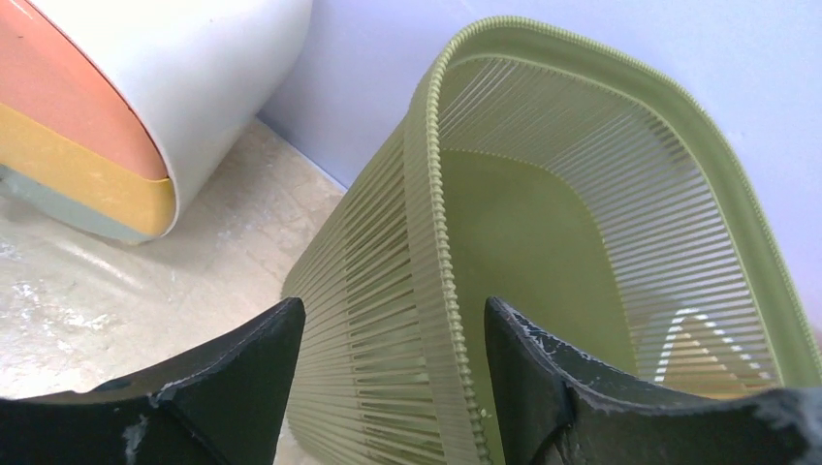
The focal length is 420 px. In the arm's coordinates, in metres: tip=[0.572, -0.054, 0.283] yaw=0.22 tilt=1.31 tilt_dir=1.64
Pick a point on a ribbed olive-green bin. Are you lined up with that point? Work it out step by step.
Ribbed olive-green bin: pixel (552, 194)
Going straight down, the gripper lands at: (396, 304)
Gap right in the picture ~ 0.155 m
Gap up in the picture ~ 0.118 m
Picture right, in the arm's axes = (cos(yaw), sin(yaw)) = (cos(0.22), sin(0.22)) = (0.976, 0.218)
Picture up, in the arm's axes = (-sin(yaw), cos(yaw)) = (-0.218, 0.976)
Move = gap right * picture right + gap up * picture up = 0.155 * (0.976, 0.218) + 0.118 * (-0.218, 0.976) = (0.126, 0.149) m
New position = tip + move = (0.572, -0.054) + (0.126, 0.149) = (0.698, 0.095) m
Distance to move = sqrt(0.126**2 + 0.149**2) = 0.195 m
Lined up (within 0.02 m)? 0.195 >= 0.02, so no
